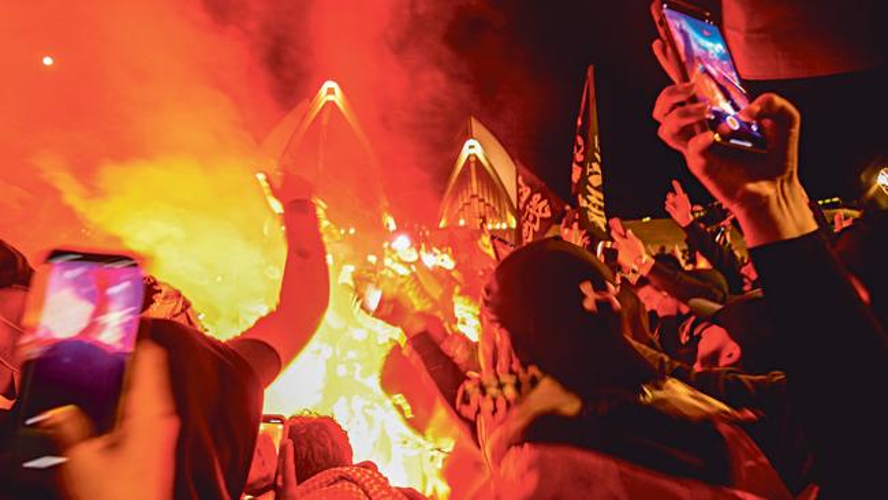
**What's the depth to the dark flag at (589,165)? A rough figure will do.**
148 in

